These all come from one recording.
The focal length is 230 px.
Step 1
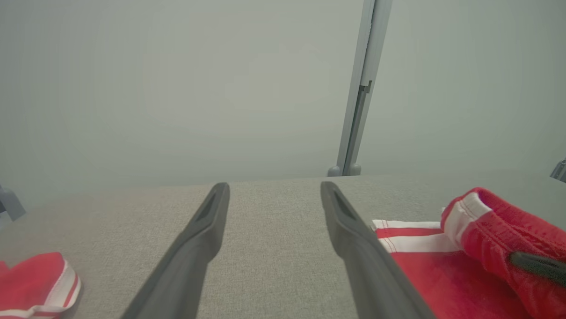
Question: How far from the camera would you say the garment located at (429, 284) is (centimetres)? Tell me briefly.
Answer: Roughly 21.8 centimeters.

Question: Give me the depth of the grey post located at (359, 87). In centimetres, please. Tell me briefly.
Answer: 67.1 centimeters or so.

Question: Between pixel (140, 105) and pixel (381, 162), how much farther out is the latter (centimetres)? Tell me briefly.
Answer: About 22.3 centimeters further away.

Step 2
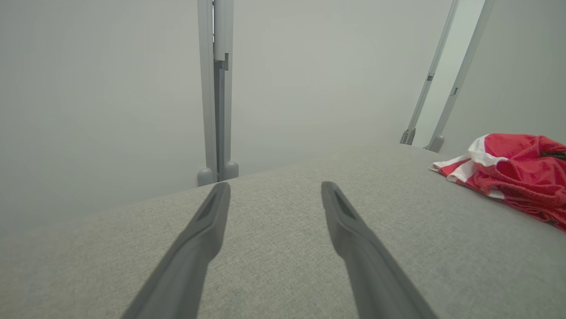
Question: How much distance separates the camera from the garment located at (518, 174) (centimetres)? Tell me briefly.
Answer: The camera is 29.6 centimeters from the garment located at (518, 174).

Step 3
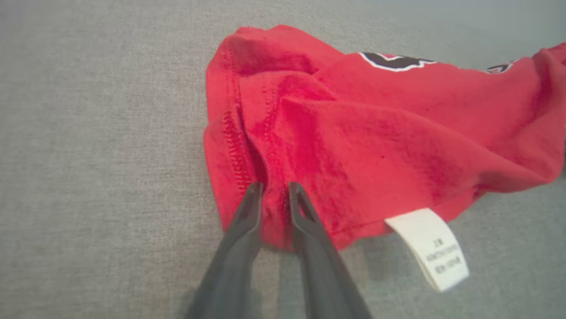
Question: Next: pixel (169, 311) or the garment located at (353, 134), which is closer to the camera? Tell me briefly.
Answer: It's pixel (169, 311).

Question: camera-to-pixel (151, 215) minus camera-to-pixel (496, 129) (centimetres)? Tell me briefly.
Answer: About -5.0 centimeters.

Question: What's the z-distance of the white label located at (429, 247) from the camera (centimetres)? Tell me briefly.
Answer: 8.9 centimeters.

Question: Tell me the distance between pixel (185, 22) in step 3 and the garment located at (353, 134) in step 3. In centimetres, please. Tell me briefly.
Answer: About 16.1 centimeters, straight-line.

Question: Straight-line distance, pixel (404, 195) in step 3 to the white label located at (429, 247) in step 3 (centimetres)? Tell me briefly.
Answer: 2.9 centimeters

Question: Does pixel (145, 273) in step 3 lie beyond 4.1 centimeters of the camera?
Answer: Yes.

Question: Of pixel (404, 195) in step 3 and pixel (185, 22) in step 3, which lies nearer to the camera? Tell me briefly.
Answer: Pixel (404, 195) in step 3 sits closer.

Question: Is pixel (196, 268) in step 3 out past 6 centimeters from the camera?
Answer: Yes.

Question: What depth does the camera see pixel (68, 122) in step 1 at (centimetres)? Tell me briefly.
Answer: It's roughly 55.0 centimeters from the lens.

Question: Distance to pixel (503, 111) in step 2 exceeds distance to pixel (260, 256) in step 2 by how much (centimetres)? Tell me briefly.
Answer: Pixel (503, 111) in step 2 is 66.9 centimeters farther back.

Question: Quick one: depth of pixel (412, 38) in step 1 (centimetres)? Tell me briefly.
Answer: Close to 62.6 centimeters.

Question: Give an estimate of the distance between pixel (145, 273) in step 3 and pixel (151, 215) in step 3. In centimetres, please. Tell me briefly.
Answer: Straight line: 2.5 centimeters.

